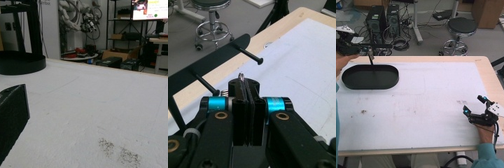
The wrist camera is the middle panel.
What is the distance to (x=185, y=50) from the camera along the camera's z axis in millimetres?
1384

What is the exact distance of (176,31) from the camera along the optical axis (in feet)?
5.08

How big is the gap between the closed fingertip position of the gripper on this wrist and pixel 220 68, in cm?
32.5

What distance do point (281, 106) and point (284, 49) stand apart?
0.44 m

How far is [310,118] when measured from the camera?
35.6 cm

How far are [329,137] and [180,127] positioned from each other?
29.3cm

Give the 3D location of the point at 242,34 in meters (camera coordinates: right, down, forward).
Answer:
(-0.105, -0.537, 1.635)

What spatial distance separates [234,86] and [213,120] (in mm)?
38

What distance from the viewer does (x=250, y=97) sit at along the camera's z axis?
0.291 ft

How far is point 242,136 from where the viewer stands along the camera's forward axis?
8.4 centimetres

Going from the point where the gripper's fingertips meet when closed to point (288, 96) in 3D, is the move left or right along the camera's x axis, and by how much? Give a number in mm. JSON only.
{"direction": "right", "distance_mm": 94}

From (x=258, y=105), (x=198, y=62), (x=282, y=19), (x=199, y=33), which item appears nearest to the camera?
(x=258, y=105)

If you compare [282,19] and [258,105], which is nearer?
[258,105]

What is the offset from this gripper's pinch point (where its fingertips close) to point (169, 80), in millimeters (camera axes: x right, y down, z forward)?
(-71, -11, 24)

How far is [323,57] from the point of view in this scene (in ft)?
1.64

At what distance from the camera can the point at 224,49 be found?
0.584 ft

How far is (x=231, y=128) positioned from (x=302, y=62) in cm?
44.3

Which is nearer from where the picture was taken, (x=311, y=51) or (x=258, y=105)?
(x=258, y=105)

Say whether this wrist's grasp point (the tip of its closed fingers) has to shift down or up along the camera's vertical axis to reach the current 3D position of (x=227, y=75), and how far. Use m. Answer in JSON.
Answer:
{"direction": "up", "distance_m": 0.029}

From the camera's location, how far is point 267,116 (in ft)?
0.28

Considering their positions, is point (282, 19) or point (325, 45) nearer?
point (325, 45)

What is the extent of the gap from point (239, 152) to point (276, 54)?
0.31 metres

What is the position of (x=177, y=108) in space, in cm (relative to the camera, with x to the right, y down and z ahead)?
(-10.0, 3.3, 19.2)

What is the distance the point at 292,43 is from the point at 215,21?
1183mm

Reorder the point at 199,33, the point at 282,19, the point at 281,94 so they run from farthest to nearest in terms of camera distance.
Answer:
the point at 199,33
the point at 282,19
the point at 281,94

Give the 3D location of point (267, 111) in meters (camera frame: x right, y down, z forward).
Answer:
(0.008, 0.015, 0.086)

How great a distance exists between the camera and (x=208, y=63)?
0.17 m
